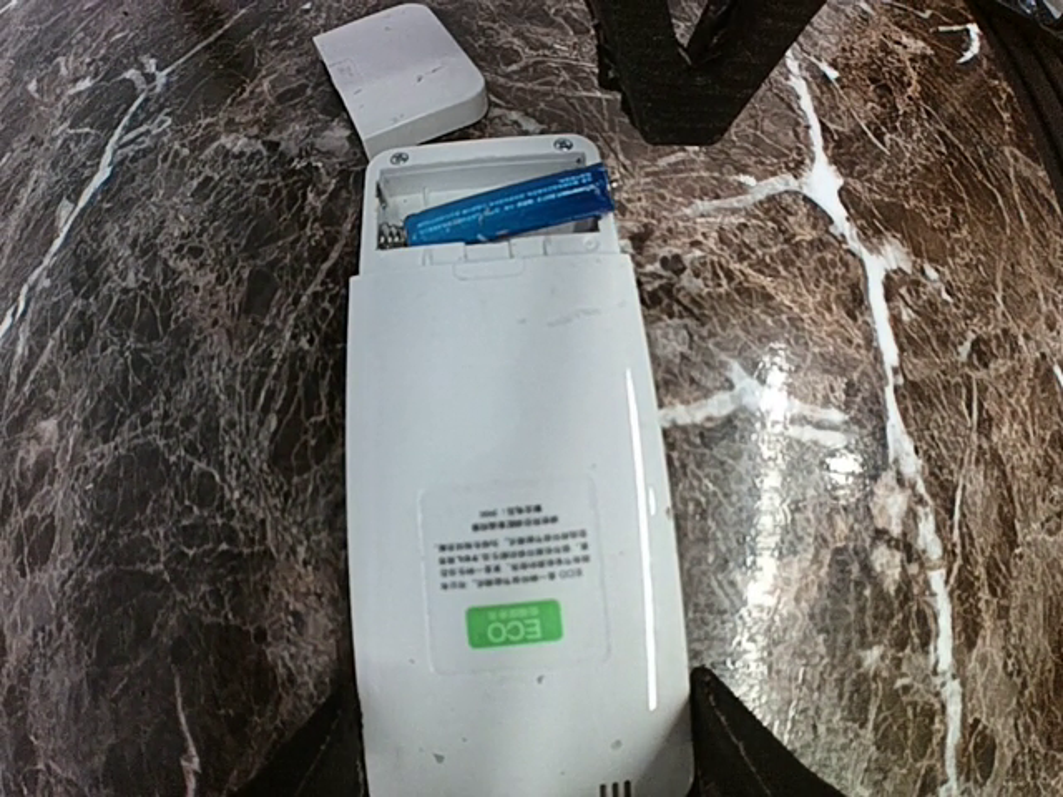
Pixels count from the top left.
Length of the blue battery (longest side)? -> It comes to about 4.2 cm.
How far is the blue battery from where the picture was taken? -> Close to 10.5 cm.
